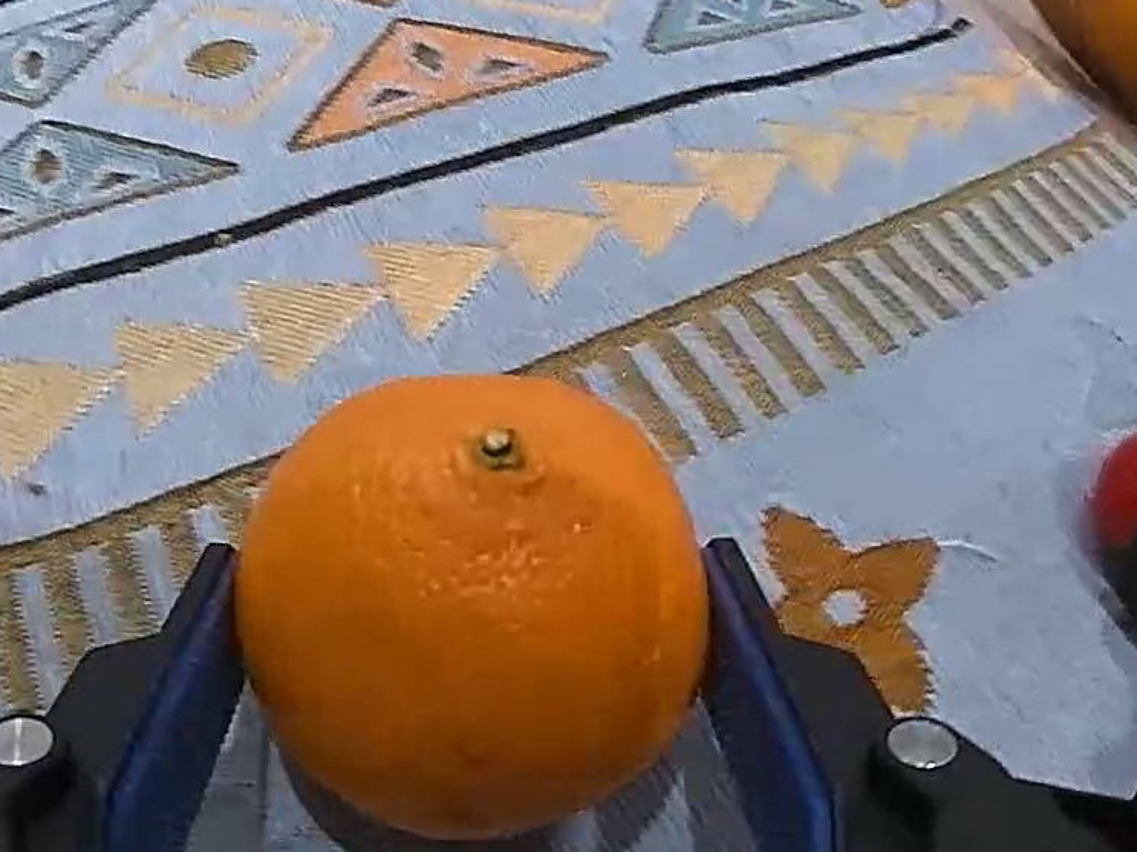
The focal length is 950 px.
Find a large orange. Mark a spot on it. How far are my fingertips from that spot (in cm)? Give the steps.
Where the fingertips would meet: at (462, 572), depth ≈ 13.1 cm
Large orange: at (467, 586), depth ≈ 9.0 cm
Ahead = object depth - fingertip depth = 9.0 - 13.1 = -4.1 cm
Right of the fingertips ≈ 0.1 cm
Down from the fingertips ≈ -0.9 cm
Straight-line distance = √(ahead² + right² + down²) = √((-4.1)² + 0.1² + (-0.9)²) = 4.2 cm
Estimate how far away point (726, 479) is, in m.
0.156
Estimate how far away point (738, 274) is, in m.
0.190
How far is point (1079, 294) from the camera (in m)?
0.189
